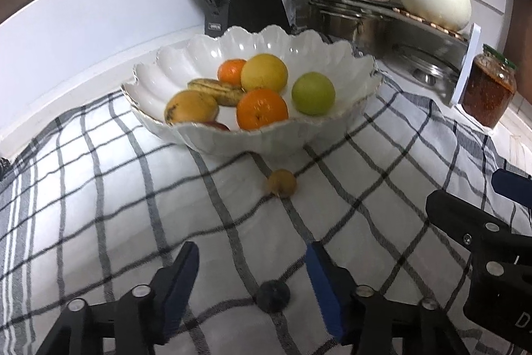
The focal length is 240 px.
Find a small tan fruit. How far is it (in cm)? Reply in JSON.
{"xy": [282, 183], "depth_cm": 17.9}
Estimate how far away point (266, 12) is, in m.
0.34
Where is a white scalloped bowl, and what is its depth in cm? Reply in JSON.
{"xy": [347, 76], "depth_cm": 25.6}
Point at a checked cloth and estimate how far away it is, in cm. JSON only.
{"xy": [102, 202], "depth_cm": 19.6}
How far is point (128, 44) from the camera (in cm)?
34.3
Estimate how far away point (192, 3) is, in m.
0.36
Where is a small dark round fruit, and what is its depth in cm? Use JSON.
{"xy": [273, 295], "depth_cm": 13.0}
